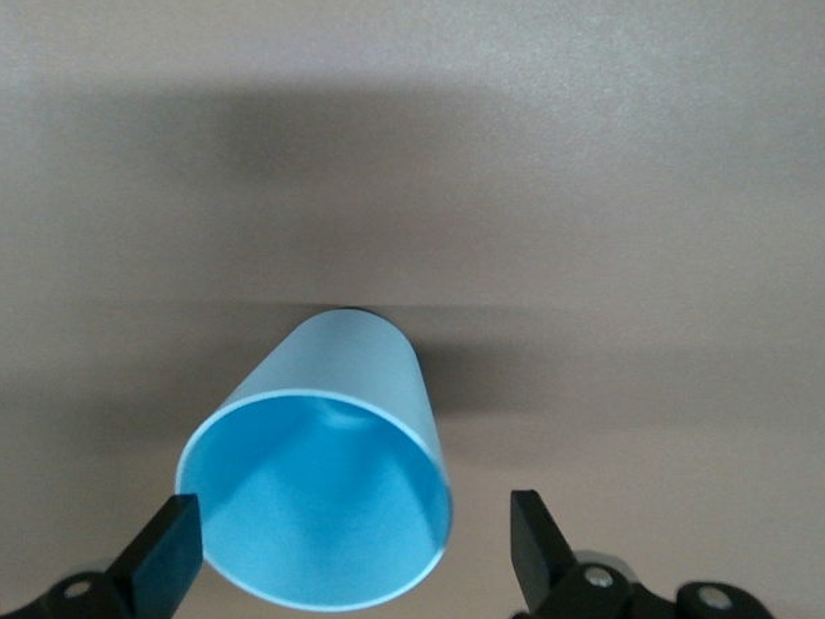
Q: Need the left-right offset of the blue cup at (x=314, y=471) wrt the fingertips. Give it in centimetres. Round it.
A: Maybe 2 cm left.
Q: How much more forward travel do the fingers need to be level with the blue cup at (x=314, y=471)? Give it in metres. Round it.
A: The blue cup at (x=314, y=471): 0.04 m.
